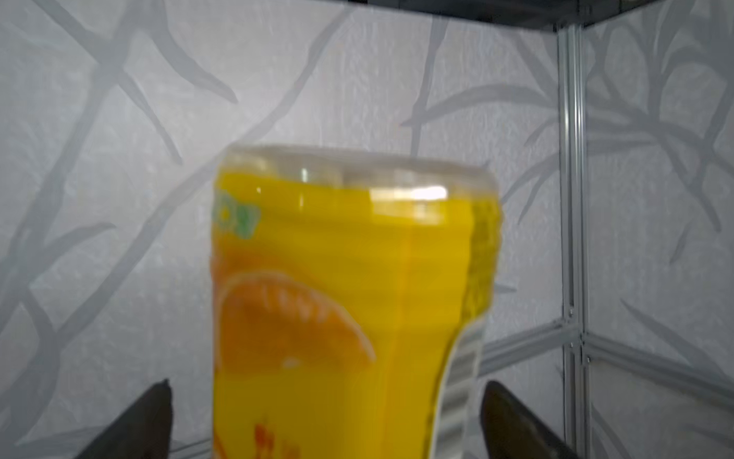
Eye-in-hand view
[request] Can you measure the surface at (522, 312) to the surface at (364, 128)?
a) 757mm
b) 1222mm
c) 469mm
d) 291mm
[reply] c) 469mm
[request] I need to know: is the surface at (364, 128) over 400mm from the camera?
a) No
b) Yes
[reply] b) Yes
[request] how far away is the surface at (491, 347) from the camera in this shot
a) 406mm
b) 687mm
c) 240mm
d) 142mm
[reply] b) 687mm
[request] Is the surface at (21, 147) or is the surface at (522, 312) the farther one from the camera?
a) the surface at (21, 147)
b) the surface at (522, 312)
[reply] b) the surface at (522, 312)
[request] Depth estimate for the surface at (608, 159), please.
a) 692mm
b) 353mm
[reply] a) 692mm
